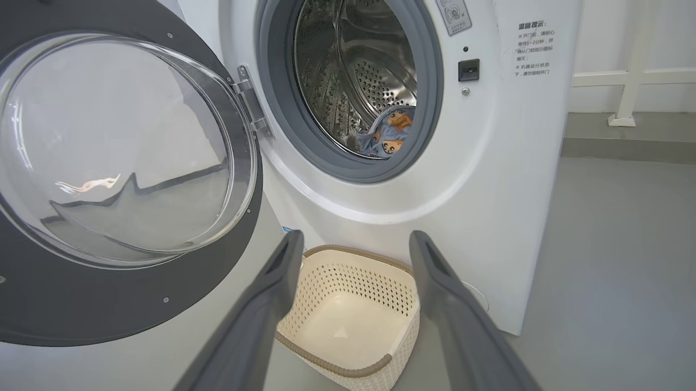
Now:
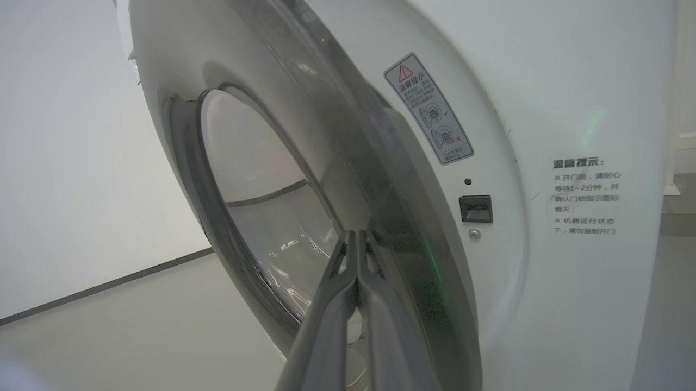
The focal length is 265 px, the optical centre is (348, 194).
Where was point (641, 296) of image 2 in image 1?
[559, 113]
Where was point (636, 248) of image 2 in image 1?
[558, 81]
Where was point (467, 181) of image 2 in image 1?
[465, 49]
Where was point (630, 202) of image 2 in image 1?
[557, 50]
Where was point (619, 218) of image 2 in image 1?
[550, 61]
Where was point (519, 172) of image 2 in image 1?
[500, 35]
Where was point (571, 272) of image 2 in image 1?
[522, 102]
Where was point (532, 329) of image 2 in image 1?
[495, 151]
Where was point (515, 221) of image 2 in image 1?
[493, 72]
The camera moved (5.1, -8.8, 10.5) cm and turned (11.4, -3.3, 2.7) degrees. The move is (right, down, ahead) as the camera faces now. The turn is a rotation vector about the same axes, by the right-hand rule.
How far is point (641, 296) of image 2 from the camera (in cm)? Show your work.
In image 1: (559, 113)
Lens distortion: too large to triangulate
Depth ~ 12.7 cm
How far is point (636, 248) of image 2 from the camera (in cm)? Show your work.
In image 1: (558, 81)
Lens distortion: too large to triangulate
Depth ~ 12.1 cm
